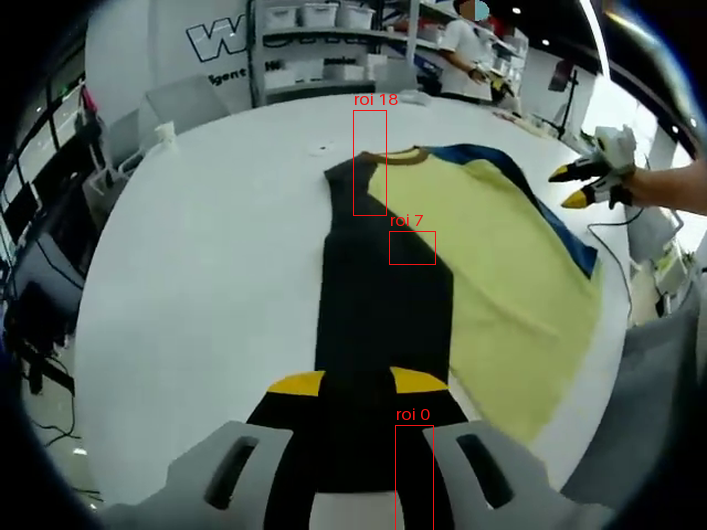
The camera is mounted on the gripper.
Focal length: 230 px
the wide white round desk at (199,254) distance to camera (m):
0.221
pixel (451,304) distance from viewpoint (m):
0.193
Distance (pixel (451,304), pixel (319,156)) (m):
0.323
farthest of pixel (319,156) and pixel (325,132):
pixel (325,132)
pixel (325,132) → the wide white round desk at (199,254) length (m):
0.388
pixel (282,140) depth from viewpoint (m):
0.429
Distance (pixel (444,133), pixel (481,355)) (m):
0.564
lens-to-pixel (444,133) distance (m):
0.521
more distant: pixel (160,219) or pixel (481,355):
pixel (160,219)
